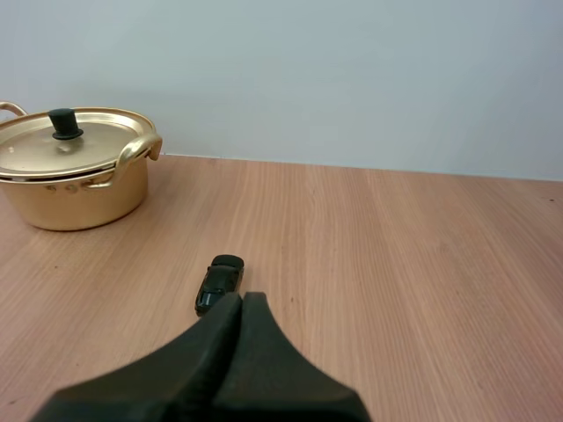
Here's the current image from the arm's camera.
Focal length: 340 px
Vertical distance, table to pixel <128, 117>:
77 millimeters.
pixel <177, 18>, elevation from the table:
175 millimeters.
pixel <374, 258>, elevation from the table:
0 millimeters.
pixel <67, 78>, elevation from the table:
101 millimeters.
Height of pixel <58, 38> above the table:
147 millimeters.
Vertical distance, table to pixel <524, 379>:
0 millimeters.
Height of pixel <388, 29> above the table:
176 millimeters.
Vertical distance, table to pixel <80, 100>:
73 millimeters.
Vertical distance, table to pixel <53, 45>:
139 millimeters.
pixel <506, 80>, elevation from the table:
131 millimeters.
